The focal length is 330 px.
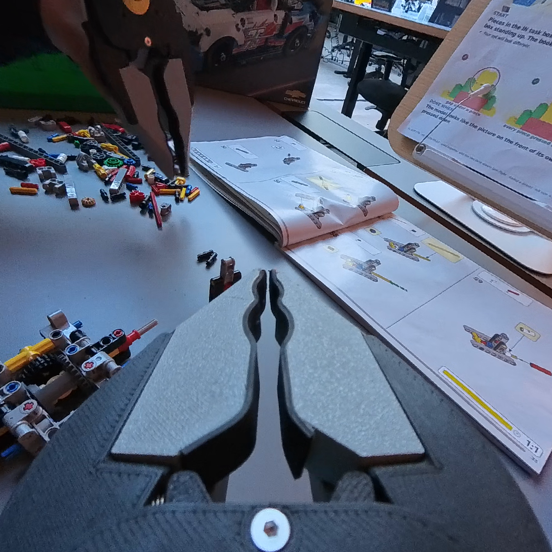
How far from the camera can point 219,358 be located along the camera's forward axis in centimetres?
8.5

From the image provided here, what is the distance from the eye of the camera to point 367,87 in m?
2.37

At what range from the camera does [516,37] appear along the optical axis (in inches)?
15.74

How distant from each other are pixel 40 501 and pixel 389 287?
309 mm

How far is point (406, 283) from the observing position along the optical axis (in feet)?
1.08

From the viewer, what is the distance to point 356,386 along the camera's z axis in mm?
78

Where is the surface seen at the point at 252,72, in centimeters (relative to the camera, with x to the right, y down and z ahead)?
(-5.1, -41.4, 71.8)

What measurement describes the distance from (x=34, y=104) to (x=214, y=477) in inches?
23.68

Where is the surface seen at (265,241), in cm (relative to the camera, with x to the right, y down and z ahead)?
(-1.1, -3.3, 34.8)

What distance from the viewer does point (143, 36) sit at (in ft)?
0.94

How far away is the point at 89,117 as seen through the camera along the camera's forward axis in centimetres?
50.5

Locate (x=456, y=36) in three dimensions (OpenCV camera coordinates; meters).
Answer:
(0.220, -0.289, 0.437)

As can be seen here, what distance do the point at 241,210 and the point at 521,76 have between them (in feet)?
1.12

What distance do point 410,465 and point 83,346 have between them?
0.622ft

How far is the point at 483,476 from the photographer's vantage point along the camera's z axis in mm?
59

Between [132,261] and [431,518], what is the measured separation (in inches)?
11.23

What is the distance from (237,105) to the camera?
0.68 m
